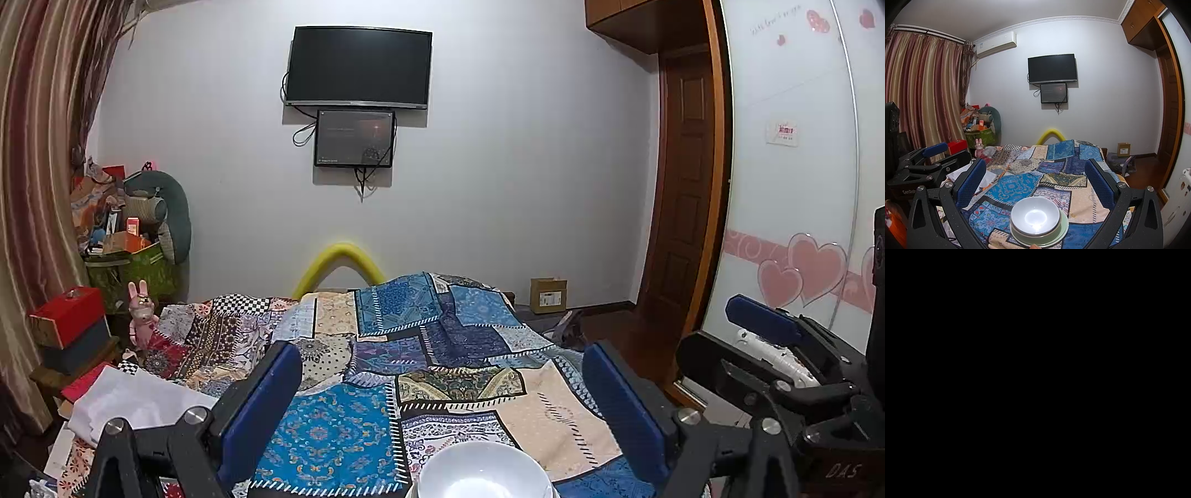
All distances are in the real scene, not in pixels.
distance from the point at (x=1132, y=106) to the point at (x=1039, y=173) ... 179 centimetres
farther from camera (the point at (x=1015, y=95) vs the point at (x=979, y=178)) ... The point at (x=1015, y=95)
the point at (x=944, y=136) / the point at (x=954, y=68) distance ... 125 centimetres
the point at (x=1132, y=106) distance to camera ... 137 centimetres
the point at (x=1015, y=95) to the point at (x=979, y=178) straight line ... 189 centimetres
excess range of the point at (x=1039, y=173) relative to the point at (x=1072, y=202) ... 27 centimetres
